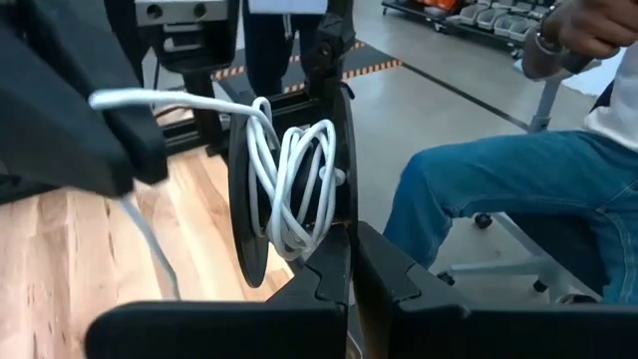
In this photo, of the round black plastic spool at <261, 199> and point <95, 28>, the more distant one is the round black plastic spool at <261, 199>.
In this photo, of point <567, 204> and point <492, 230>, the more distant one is point <492, 230>.
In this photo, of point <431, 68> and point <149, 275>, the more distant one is point <431, 68>.
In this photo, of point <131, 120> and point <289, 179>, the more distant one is point <289, 179>.
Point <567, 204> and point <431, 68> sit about 228.3 cm from each other.
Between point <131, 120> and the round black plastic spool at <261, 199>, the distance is 5.8 cm.
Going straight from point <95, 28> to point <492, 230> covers 153.8 cm.
